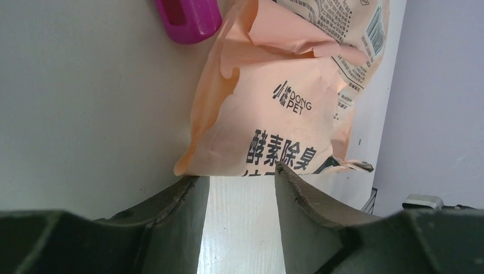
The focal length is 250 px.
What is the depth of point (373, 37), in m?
0.235
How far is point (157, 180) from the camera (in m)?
0.128
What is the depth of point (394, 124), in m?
0.633
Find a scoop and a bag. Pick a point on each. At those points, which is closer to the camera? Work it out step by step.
Scoop: pixel (188, 17), depth ≈ 10.3 cm
Bag: pixel (274, 114), depth ≈ 15.8 cm
Depths: 10.3 < 15.8
Answer: scoop
